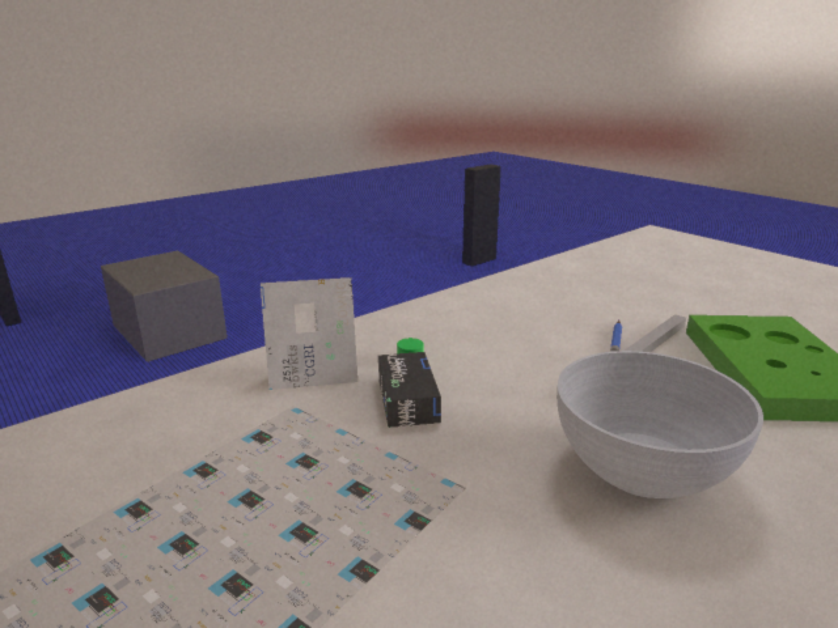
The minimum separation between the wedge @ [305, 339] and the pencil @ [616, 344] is 29.8 cm.
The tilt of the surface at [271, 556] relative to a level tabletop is 0°.
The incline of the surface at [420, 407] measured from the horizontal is 90°.
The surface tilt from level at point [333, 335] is 74°.
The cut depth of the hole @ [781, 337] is 0.7 cm.
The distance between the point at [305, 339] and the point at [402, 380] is 11.9 cm.
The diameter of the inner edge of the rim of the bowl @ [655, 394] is 15.0 cm.
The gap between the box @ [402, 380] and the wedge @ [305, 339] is 2.3 cm.
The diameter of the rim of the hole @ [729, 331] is 4.5 cm.
